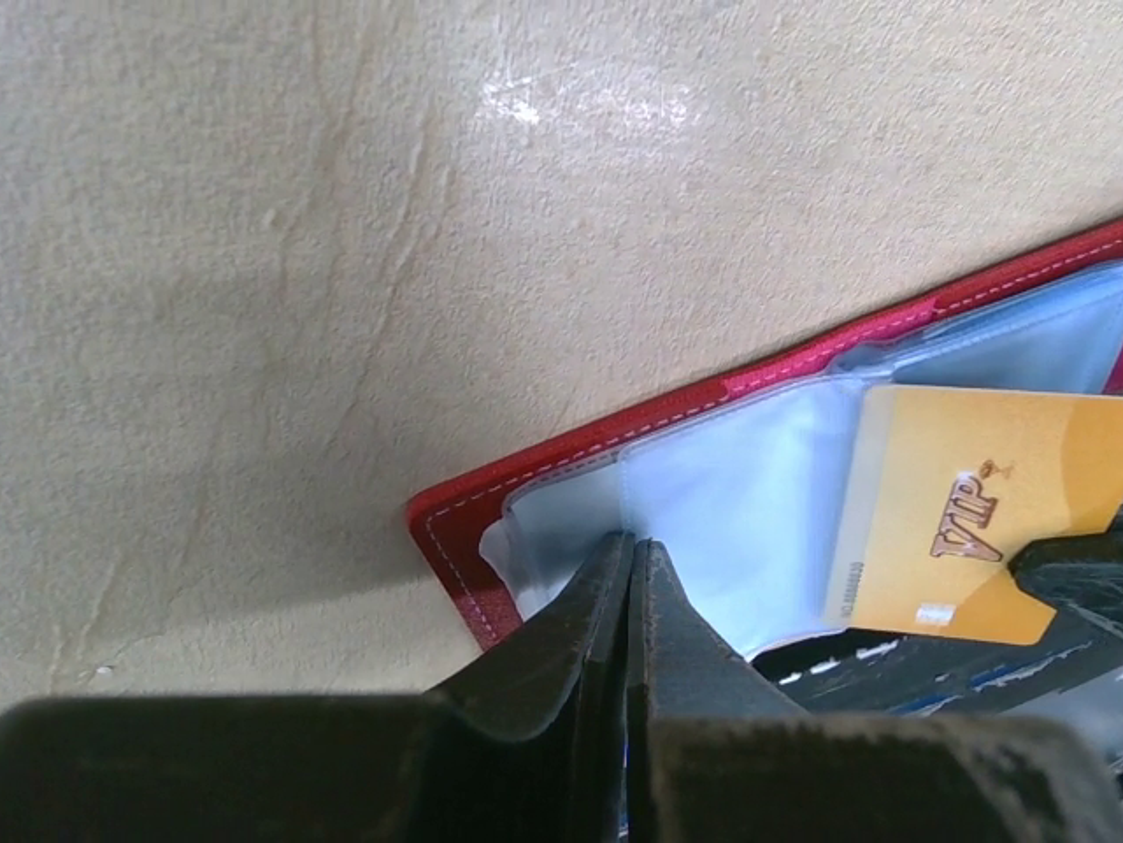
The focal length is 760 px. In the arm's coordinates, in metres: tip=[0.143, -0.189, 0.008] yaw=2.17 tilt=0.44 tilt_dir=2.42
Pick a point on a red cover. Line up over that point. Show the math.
Red cover: pixel (457, 508)
Where the gripper would land: (623, 534)
Gap right in the image ≈ -0.030 m
Gap up in the image ≈ 0.025 m
Image right, in the arm's axes = (cos(yaw), sin(yaw)) = (cos(2.17), sin(2.17)) = (-0.564, 0.826)
Image up, in the arm's axes = (-sin(yaw), cos(yaw)) = (-0.826, -0.564)
Move = gap right × image right + gap up × image up = -0.030 × (-0.564, 0.826) + 0.025 × (-0.826, -0.564) = (-0.004, -0.039) m
Goal = tip + move = (0.143, -0.189) + (-0.004, -0.039) = (0.139, -0.228) m
Distance to move = √((-0.004)² + (-0.039)²) = 0.039 m
Lined up to begin with (within 0.02 m)? 0.039 ≥ 0.02, so no
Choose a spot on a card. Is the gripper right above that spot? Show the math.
Card: pixel (994, 469)
Where the gripper would land: (623, 534)
Gap right in the image ≈ 0.070 m
Gap up in the image ≈ 0.013 m
Image right, in the arm's axes = (cos(yaw), sin(yaw)) = (cos(2.17), sin(2.17)) = (-0.564, 0.826)
Image up, in the arm's axes = (-sin(yaw), cos(yaw)) = (-0.826, -0.564)
Move = gap right × image right + gap up × image up = 0.070 × (-0.564, 0.826) + 0.013 × (-0.826, -0.564) = (-0.050, 0.050) m
Goal = tip + move = (0.143, -0.189) + (-0.050, 0.050) = (0.093, -0.139) m
Distance to move = √((-0.050)² + 0.050²) = 0.071 m
Lined up (within 0.02 m)? 0.071 ≥ 0.02, so no
